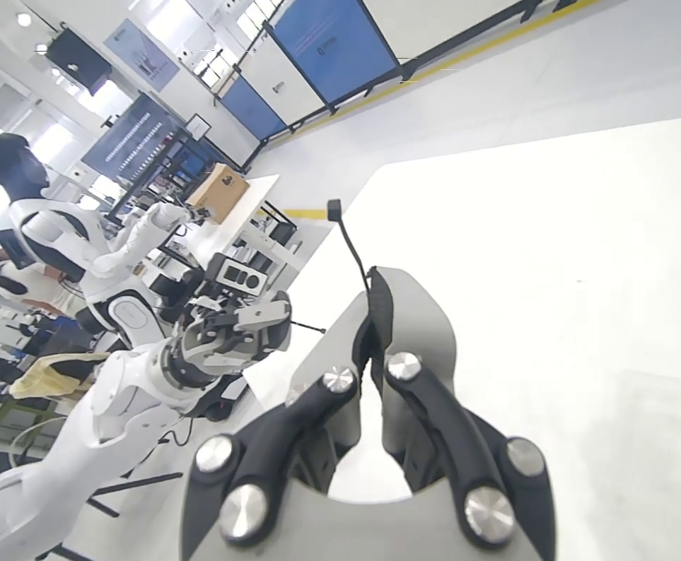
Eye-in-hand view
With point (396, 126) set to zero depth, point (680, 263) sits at -2147 mm.
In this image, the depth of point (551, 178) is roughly 401 mm.
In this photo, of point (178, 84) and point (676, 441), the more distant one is point (178, 84).
